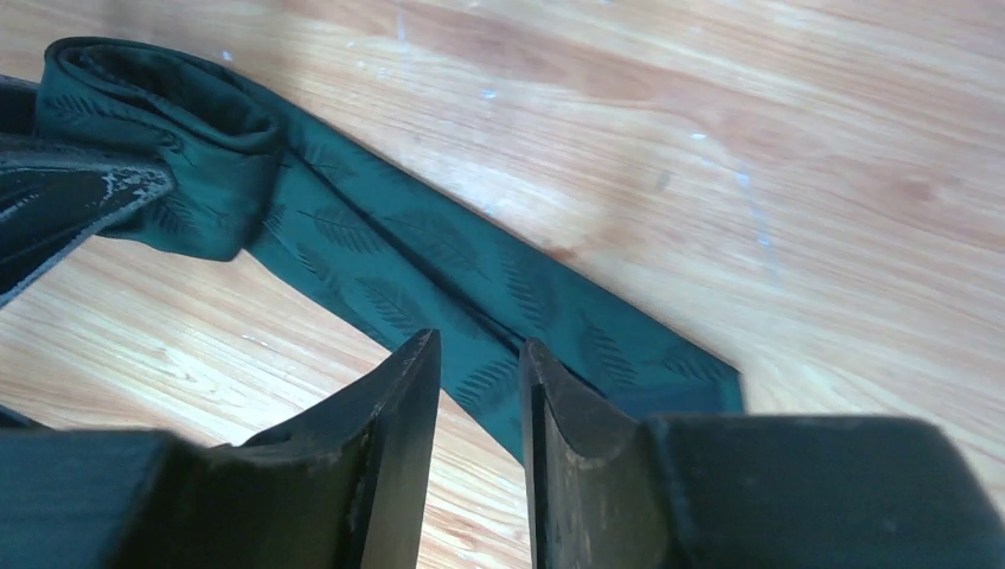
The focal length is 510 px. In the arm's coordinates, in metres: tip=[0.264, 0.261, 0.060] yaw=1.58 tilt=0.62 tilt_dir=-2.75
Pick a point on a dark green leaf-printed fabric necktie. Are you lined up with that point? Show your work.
Dark green leaf-printed fabric necktie: pixel (287, 195)
Spot straight below the gripper: (511, 297)
Offset right in the image ≈ -0.090 m
Offset up in the image ≈ 0.036 m
Image right, in the arm's axes = (cos(yaw), sin(yaw)) = (cos(1.58), sin(1.58)) = (-0.009, 1.000)
Image up, in the arm's axes = (-sin(yaw), cos(yaw)) = (-1.000, -0.009)
Move = offset right · image right + offset up · image up = -0.090 · (-0.009, 1.000) + 0.036 · (-1.000, -0.009) = (-0.035, -0.090) m
Goal = tip + move = (0.264, 0.261) + (-0.035, -0.090) = (0.229, 0.171) m
Distance to move = √((-0.035)² + (-0.090)²) = 0.097 m
Lined up (within 0.02 m)? 0.097 ≥ 0.02, so no
